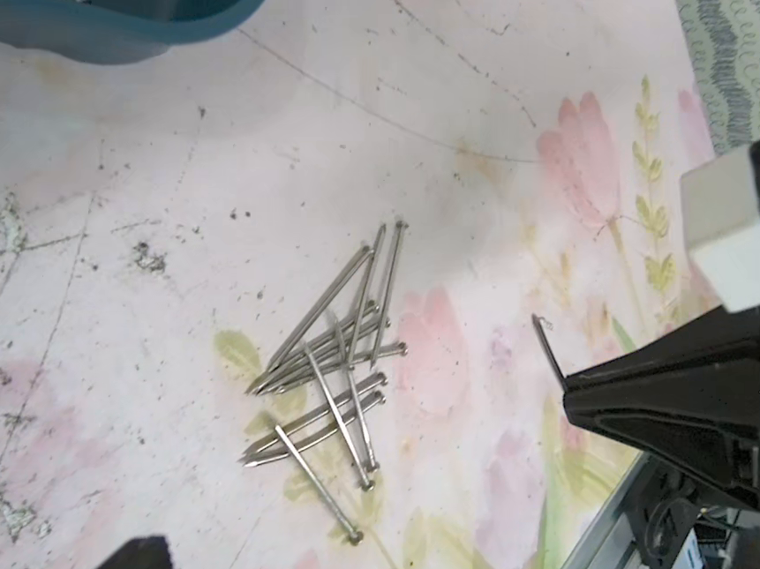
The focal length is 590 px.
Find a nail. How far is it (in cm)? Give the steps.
Location: (353, 535)
Endpoints: (274, 428), (358, 542)
Apparent size = √((358 - 274)² + (542 - 428)²) = 142 px
Physical size ≈ 6.7 cm
Distance = focal length · physical size / apparent size = 590 · 6.7 / 142 = 27.8 cm
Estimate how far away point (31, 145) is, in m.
0.209
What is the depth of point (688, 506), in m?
0.485
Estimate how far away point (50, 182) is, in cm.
21.2
